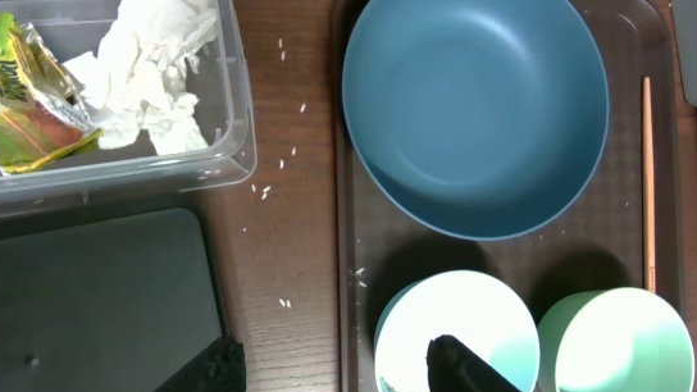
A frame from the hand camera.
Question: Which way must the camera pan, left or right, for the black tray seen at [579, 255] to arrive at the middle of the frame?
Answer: Right.

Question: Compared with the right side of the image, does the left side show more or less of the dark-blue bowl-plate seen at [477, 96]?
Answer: Less.

